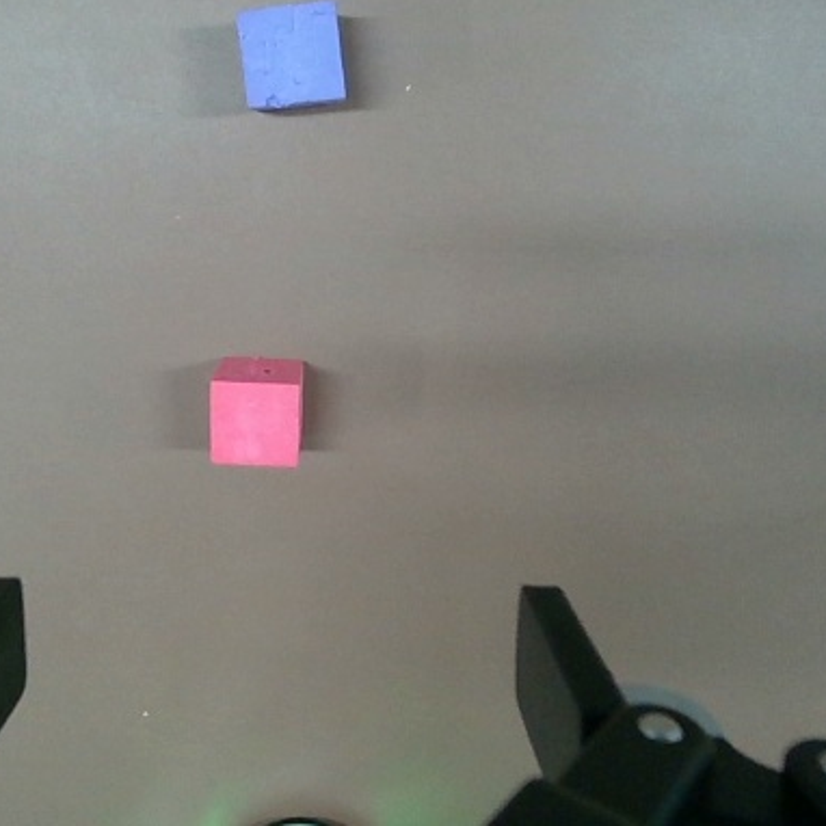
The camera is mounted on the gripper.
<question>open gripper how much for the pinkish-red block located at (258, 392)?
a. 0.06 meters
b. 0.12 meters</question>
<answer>a. 0.06 meters</answer>
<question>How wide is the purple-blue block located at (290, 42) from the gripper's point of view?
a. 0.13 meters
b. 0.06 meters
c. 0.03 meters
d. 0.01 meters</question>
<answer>b. 0.06 meters</answer>
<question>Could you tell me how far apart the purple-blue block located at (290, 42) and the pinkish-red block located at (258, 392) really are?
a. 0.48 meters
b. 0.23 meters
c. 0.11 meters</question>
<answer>b. 0.23 meters</answer>
